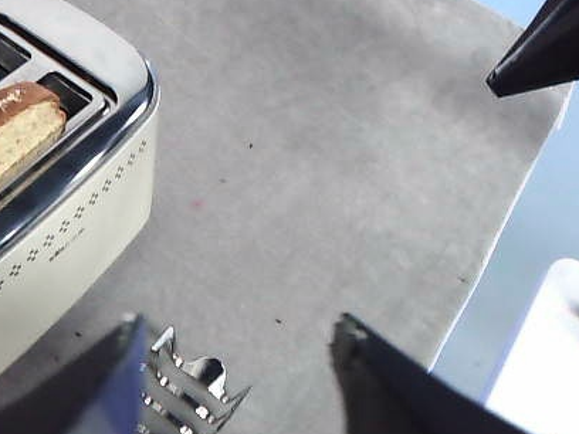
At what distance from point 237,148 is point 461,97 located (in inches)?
10.73

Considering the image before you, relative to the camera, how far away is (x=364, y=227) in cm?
62.5

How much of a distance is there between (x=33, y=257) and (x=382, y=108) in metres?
0.436

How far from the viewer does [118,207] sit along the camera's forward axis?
18.27 inches

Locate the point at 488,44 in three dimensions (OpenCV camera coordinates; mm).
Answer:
(238, -208, 795)

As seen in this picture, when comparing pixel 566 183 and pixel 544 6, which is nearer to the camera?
pixel 544 6

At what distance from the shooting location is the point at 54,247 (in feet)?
1.328

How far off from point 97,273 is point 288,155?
0.235m

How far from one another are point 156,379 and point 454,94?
45.8cm

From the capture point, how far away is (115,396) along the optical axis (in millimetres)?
104

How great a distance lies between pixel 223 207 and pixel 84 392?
511 mm

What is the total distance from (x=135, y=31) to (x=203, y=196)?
8.67 inches

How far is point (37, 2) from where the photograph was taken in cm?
44.6

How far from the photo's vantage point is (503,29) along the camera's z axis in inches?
32.13

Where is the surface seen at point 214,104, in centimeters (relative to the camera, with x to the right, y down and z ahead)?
(-7.8, -11.8, 66.5)

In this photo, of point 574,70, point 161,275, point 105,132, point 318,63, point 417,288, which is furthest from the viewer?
point 318,63

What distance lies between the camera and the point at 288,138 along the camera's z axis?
66.2 centimetres

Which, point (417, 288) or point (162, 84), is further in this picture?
point (162, 84)

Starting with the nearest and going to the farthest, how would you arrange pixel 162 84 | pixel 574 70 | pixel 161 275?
pixel 574 70, pixel 161 275, pixel 162 84

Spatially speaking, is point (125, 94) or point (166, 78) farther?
point (166, 78)

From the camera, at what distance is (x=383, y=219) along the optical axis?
0.634 metres

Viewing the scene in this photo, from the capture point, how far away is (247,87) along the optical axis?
2.248 ft

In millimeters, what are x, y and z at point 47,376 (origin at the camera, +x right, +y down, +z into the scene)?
(-188, 124, 492)
